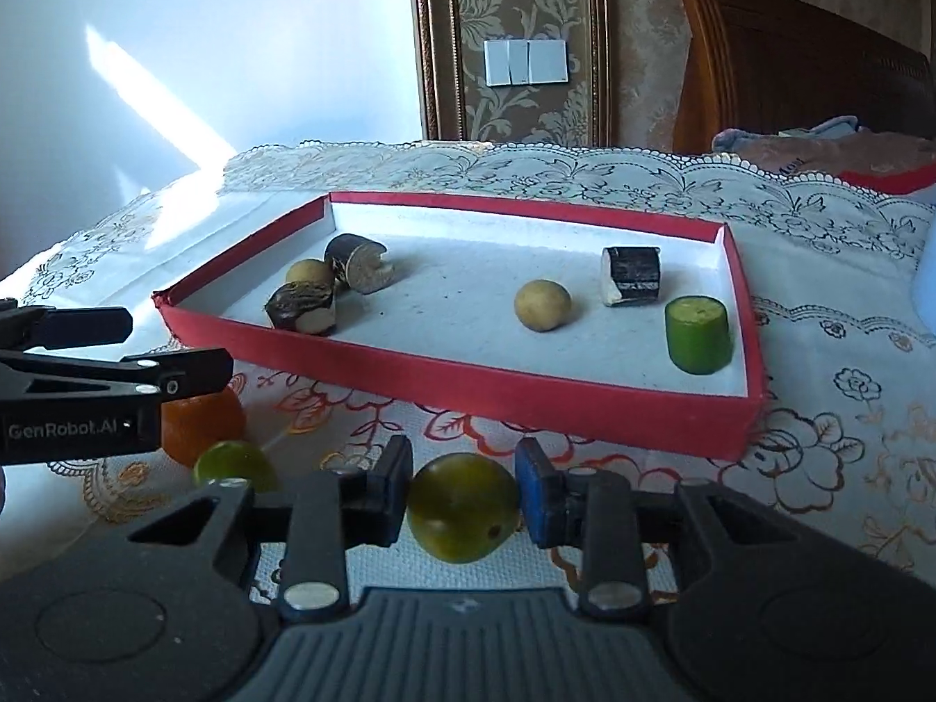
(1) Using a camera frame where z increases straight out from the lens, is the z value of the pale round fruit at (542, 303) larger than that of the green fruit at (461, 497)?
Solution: yes
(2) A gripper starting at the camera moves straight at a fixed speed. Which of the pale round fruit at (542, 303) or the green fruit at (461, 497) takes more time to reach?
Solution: the pale round fruit
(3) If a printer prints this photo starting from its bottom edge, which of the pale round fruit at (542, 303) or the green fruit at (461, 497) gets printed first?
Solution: the green fruit
